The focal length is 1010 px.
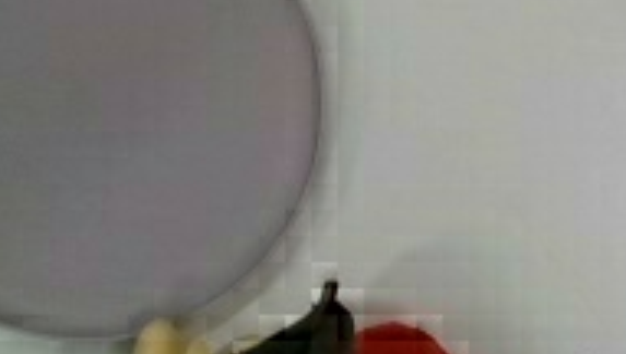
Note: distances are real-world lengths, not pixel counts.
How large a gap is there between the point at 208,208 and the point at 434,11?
147 millimetres

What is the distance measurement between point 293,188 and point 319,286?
0.162 ft

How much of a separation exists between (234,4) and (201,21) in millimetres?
18

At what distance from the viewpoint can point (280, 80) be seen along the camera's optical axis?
49.7 cm

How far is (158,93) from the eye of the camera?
497mm

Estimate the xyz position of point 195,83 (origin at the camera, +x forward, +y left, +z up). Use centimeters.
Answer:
(49.7, 5.7, 4.6)

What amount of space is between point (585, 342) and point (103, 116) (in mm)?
260

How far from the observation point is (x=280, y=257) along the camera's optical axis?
49.7 centimetres

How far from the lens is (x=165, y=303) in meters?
0.495

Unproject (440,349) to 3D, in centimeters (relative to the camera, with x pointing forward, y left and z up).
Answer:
(48.5, -6.1, -8.3)

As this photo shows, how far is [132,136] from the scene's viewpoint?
0.499 m

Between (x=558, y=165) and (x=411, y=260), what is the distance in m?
0.087

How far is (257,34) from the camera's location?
1.628 ft

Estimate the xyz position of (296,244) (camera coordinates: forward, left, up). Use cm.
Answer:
(49.7, 0.8, -3.3)

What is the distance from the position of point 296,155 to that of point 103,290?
11.3 centimetres

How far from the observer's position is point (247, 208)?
49.6 centimetres

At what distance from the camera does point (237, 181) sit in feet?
1.631

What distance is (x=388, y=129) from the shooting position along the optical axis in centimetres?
49.6
